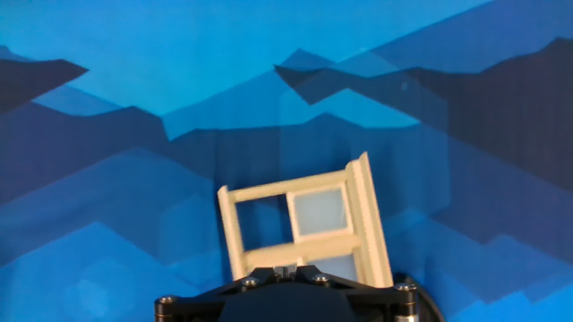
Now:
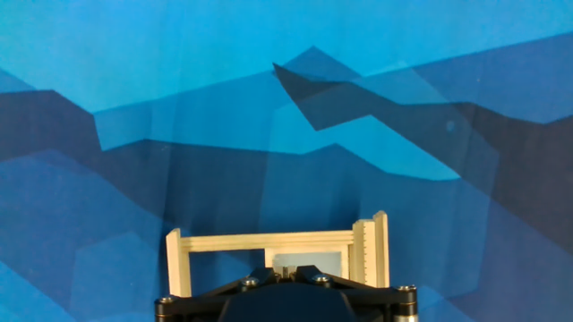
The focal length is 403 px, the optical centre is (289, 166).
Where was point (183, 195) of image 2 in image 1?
[226, 164]
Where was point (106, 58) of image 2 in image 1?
[163, 79]
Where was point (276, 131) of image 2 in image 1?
[282, 110]
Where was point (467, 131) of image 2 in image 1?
[419, 88]
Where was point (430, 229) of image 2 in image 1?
[404, 163]
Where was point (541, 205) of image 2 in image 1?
[486, 133]
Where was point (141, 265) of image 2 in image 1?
[204, 216]
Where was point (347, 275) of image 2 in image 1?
[348, 204]
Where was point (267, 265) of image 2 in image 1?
[290, 204]
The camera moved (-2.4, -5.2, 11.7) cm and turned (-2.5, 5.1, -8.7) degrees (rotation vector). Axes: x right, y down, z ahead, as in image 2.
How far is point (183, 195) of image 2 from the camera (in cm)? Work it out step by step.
Same point in image 1: (226, 164)
Lens distortion: small
With the camera's turn undone = (226, 164) rotated by (2.5, -5.1, 8.7) degrees = (191, 134)
Parallax in y = 134 − 195 = -61 px
Pixels from centre = 134 − 166 = -32 px
Depth = (focal length × move down − pixels from centre × move ahead) / parallax = (403 × (-5.2) − (-32) × 11.7) / (-61) = (-2095.6 − (-374.4)) / (-61) = -1721.2 / (-61) = 28.2 cm
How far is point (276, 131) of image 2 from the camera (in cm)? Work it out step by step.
Same point in image 1: (282, 110)
Lens distortion: small
With the camera's turn undone = (282, 110) rotated by (2.5, -5.1, 8.7) degrees = (256, 89)
Parallax in y = 89 − 131 = -42 px
Pixels from centre = 89 − 166 = -77 px
Depth = (focal length × move down − pixels from centre × move ahead) / parallax = (403 × (-5.2) − (-77) × 11.7) / (-42) = (-2095.6 − (-900.9)) / (-42) = -1194.7 / (-42) = 28.4 cm
